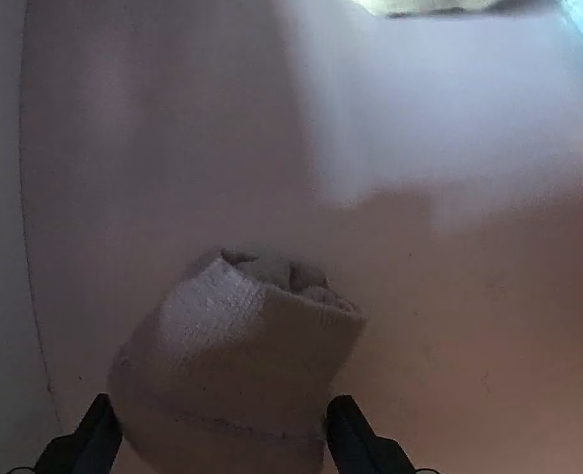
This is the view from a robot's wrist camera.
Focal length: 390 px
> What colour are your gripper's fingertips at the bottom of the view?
Black
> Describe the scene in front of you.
A bundled piece of ribbed fabric lies on a plain, smooth surface, close to my two dark gripper fingers. The lighting is dim, with a brighter patch and soft shadows across the upper right. Part of a pale object is just visible at the top edge.
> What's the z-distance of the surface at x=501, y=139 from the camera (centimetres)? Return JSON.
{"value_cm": 14.9}
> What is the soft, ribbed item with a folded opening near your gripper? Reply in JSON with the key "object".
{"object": "rolled-up sock"}
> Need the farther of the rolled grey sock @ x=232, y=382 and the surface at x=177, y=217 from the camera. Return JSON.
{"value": "surface at x=177, y=217"}
